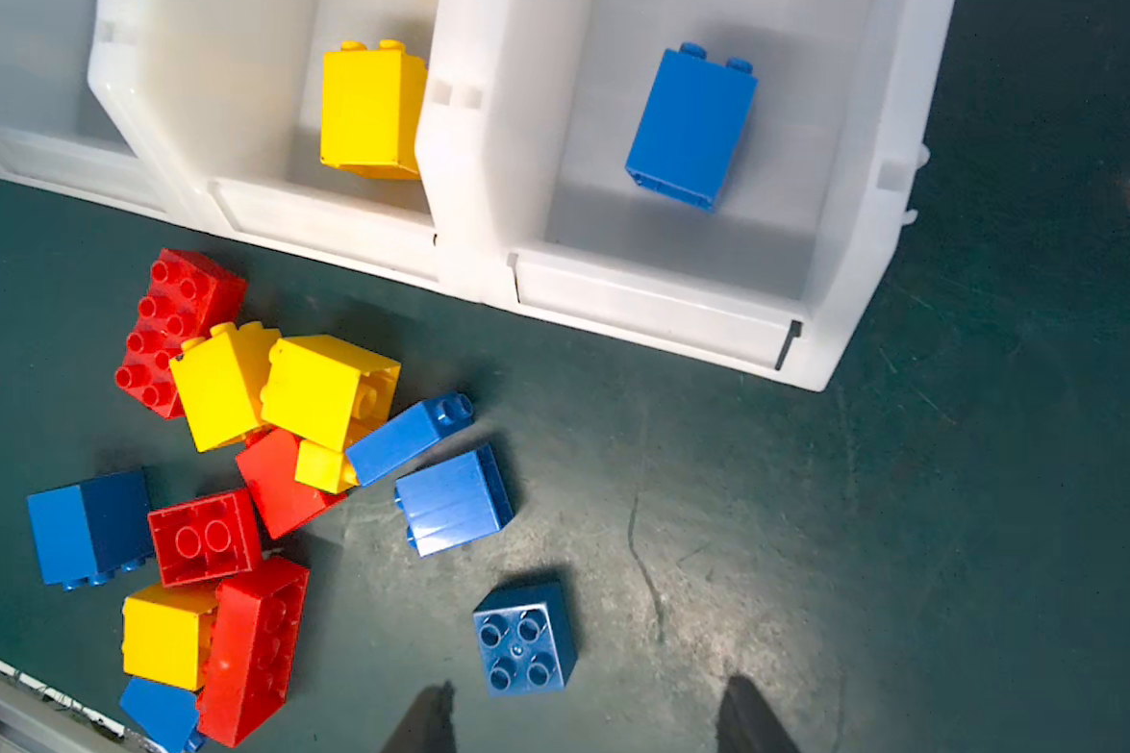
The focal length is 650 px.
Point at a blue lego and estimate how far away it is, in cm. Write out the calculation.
Pixel: (699, 103)
Edge pixels: (645, 108), (739, 140)
Apparent size = √((739 − 645)² + (140 − 108)²) = 99 px
Real size ≈ 3.2 cm
Distance = focal length × real size / apparent size = 650 × 3.2 / 99 = 21.0 cm
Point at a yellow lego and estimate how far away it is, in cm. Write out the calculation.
Pixel: (218, 376)
Edge pixels: (216, 326), (251, 432)
Apparent size = √((251 − 216)² + (432 − 326)²) = 112 px
Real size ≈ 4.3 cm
Distance = focal length × real size / apparent size = 650 × 4.3 / 112 = 25.0 cm
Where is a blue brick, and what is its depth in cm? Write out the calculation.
Pixel: (456, 504)
Edge pixels: (408, 518), (502, 484)
Apparent size = √((502 − 408)² + (518 − 484)²) = 100 px
Real size ≈ 4.1 cm
Distance = focal length × real size / apparent size = 650 × 4.1 / 100 = 26.6 cm
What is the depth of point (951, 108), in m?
0.22
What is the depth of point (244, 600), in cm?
26.6
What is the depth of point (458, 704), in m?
0.28
